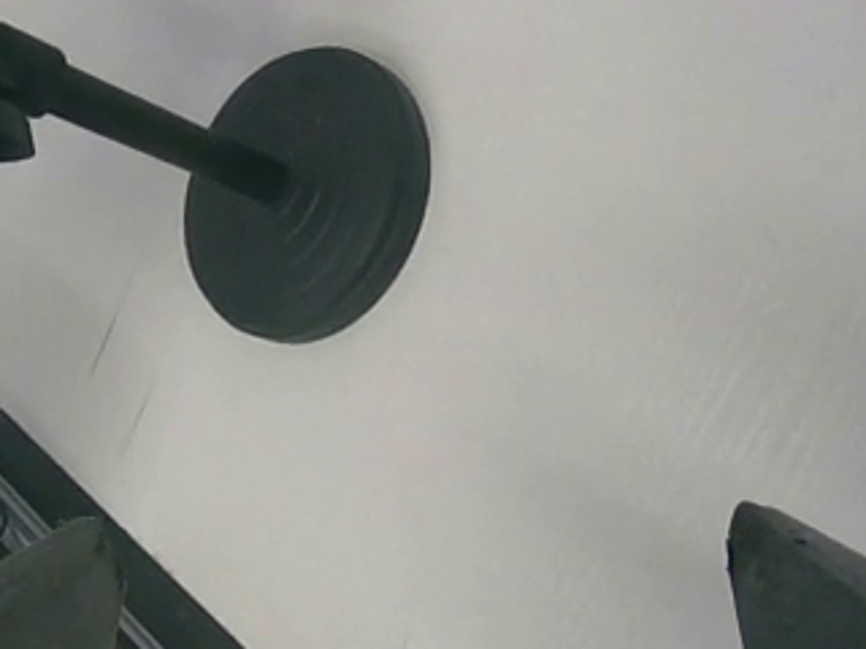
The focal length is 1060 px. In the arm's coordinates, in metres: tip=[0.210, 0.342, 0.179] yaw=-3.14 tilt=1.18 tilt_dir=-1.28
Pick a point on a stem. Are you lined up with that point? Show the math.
Stem: pixel (133, 114)
Where the gripper would land if it went straight down: (787, 581)
Error right in the picture ≈ -0.170 m
Error up in the picture ≈ 0.149 m
Picture right, in the arm's axes = (cos(yaw), sin(yaw)) = (cos(-3.14), sin(-3.14)) = (-1.000, -0.002)
Picture up, in the arm's axes = (-sin(yaw), cos(yaw)) = (0.002, -1.000)
Move = error right × picture right + error up × picture up = -0.170 × (-1.000, -0.002) + 0.149 × (0.002, -1.000) = (0.170, -0.149) m
New position = tip + move = (0.210, 0.342) + (0.170, -0.149) = (0.380, 0.193) m
Length of the move = √(0.170² + (-0.149)²) = 0.226 m
Lined up (within 0.02 m)? 0.226 ≥ 0.02, so no
